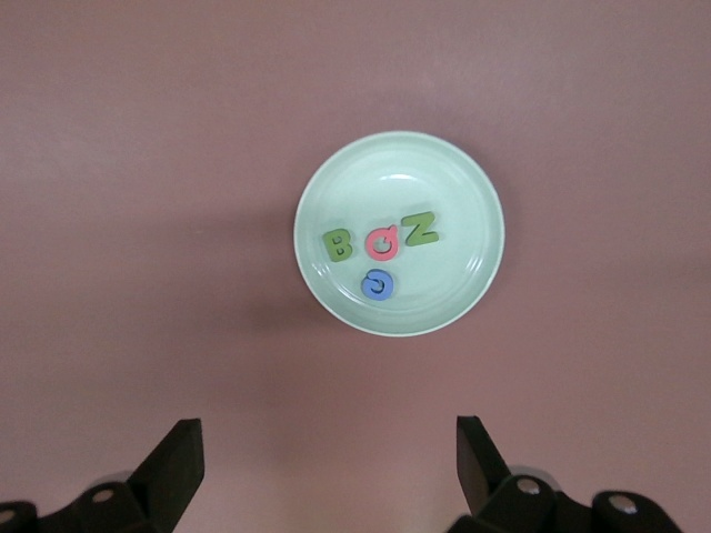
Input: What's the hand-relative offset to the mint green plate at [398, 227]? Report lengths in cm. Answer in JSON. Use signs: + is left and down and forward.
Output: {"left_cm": -5.3, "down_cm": -7.0, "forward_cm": 26.8}
